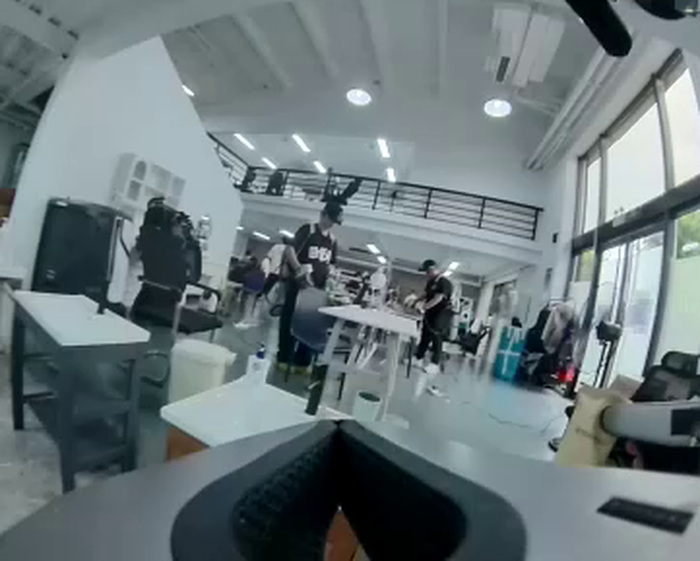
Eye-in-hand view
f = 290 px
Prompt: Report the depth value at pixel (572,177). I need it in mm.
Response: It's roughly 4805 mm from the lens.

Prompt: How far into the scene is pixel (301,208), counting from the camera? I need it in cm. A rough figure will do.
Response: It's about 708 cm away.

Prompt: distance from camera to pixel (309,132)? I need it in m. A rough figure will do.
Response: About 7.07 m.

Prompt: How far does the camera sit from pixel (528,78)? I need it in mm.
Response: It's 4048 mm away.

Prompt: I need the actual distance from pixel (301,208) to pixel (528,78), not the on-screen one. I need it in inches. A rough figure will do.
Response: It's about 216 in.

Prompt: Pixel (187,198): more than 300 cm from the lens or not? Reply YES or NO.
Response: YES

